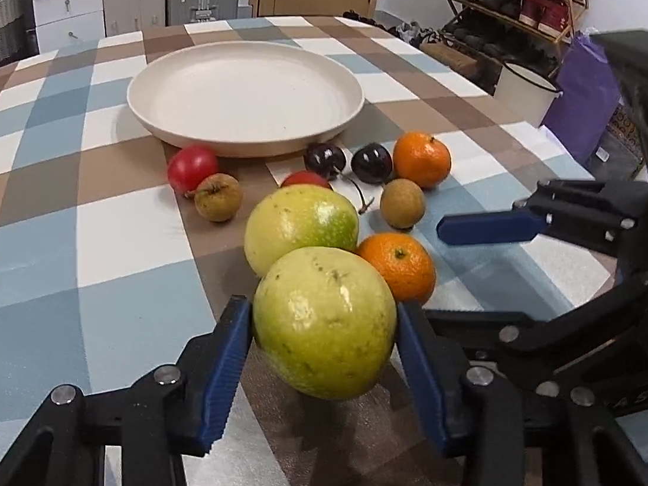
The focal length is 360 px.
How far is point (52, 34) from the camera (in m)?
1.357
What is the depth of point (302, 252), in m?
0.115
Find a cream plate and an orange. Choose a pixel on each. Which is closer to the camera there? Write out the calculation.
Cream plate: at (239, 97), depth ≈ 34.4 cm
Orange: at (397, 254), depth ≈ 15.2 cm
Compare the depths: 15.2 < 34.4
Answer: orange
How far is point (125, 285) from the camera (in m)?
0.186
